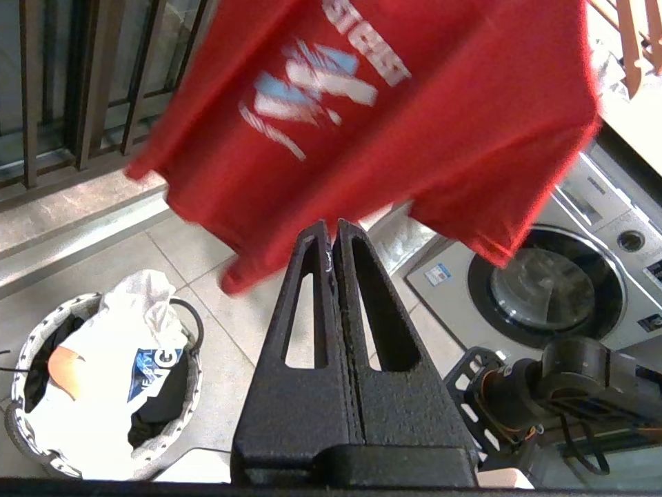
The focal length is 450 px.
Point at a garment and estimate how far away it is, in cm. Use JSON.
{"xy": [359, 104], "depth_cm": 51.1}
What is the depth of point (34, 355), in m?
0.841
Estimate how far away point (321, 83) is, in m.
0.515
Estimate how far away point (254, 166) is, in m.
0.618
